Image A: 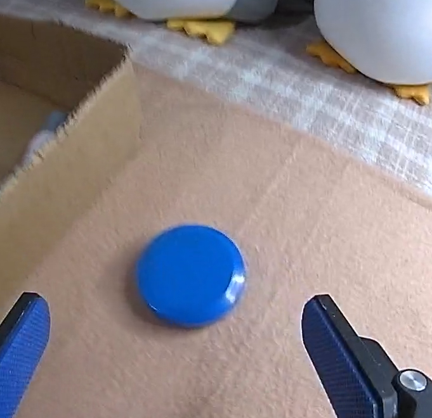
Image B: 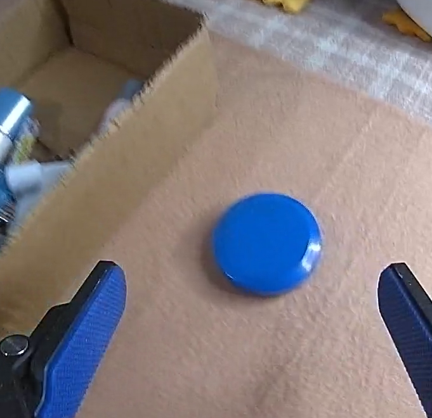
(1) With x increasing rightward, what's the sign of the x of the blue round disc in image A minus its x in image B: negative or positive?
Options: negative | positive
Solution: negative
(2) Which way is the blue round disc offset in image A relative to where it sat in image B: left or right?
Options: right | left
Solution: left
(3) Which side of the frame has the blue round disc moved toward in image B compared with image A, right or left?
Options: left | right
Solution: right
